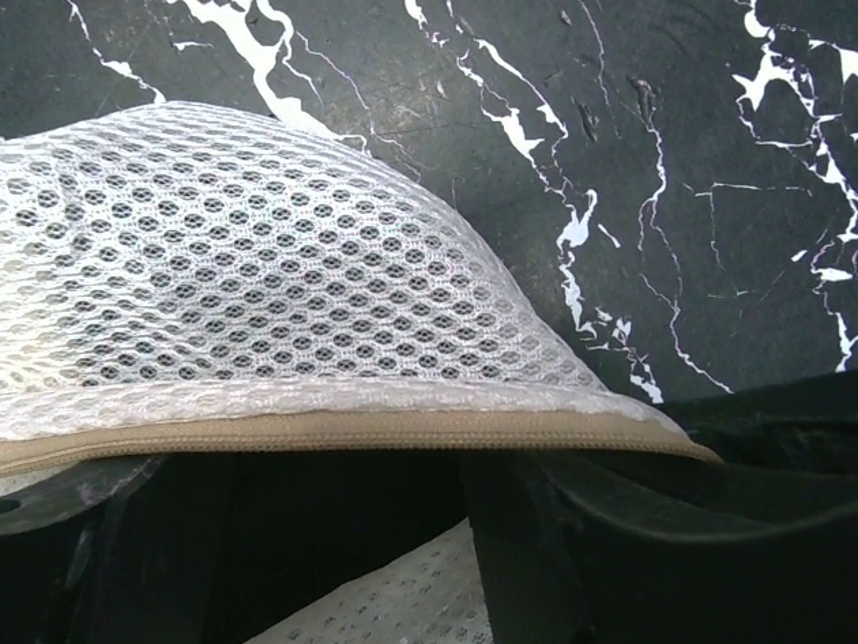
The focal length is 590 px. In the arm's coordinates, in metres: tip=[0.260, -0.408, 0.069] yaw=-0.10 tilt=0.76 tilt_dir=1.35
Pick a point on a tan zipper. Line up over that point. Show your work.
Tan zipper: pixel (384, 429)
Where the gripper would land: (329, 369)
Error right in the image ~ 0.002 m
Error up in the image ~ 0.009 m (as if seen from straight overhead; perspective puts the point's pixel below the landing spot)
Image right, in the arm's axes = (cos(yaw), sin(yaw)) = (cos(-0.10), sin(-0.10)) = (0.995, -0.100)
Image up, in the arm's axes = (-sin(yaw), cos(yaw)) = (0.100, 0.995)
Move = error right * image right + error up * image up = 0.002 * (0.995, -0.100) + 0.009 * (0.100, 0.995) = (0.003, 0.009) m
Goal = tip + move = (0.260, -0.408) + (0.003, 0.009) = (0.263, -0.399) m
Distance to move = sqrt(0.003**2 + 0.009**2) = 0.009 m
Lined up already (within 0.02 m)? 0.009 < 0.02, so yes
